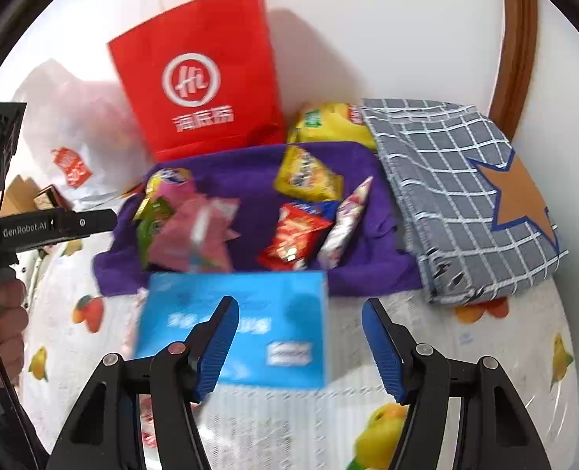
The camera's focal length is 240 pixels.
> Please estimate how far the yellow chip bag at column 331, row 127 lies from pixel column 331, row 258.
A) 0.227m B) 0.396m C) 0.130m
A) 0.227m
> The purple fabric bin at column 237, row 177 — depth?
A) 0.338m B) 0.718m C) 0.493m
A) 0.338m
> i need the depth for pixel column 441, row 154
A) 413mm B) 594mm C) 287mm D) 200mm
C) 287mm
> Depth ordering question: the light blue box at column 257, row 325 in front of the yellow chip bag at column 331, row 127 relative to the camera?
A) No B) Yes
B) Yes
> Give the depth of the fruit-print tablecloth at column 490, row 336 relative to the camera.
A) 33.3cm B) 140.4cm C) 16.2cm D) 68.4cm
C) 16.2cm
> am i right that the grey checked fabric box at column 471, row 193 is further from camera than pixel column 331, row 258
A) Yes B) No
A) Yes
